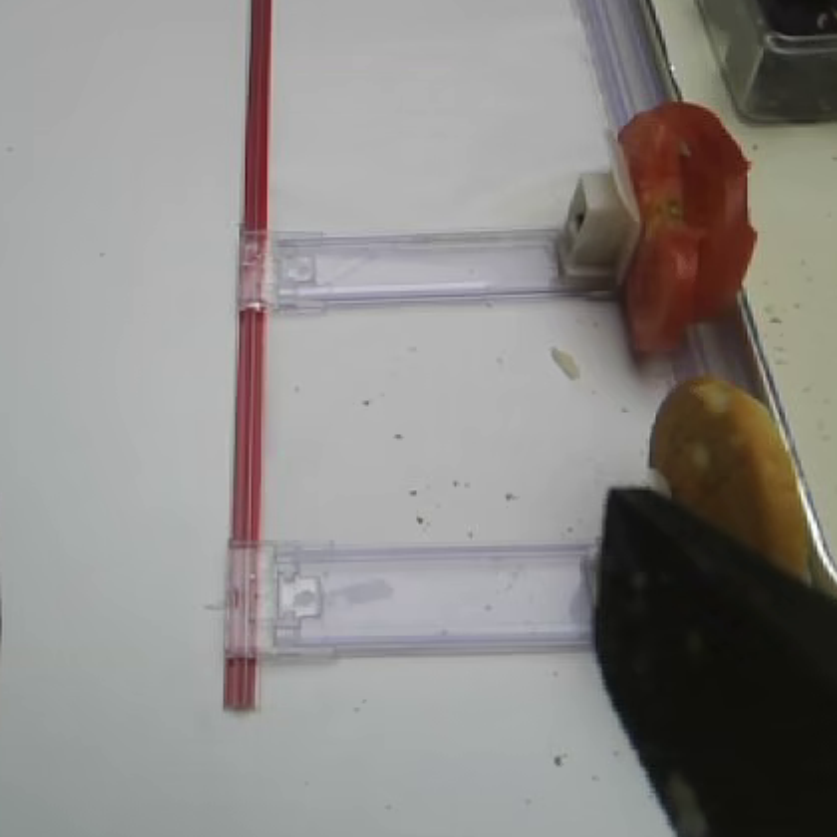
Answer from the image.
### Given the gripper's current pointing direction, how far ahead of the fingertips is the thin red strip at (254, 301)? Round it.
28 cm along the approach axis.

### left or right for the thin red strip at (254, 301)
Left, no doubt.

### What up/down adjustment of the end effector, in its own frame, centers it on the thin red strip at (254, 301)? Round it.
You'd move 6 cm down.

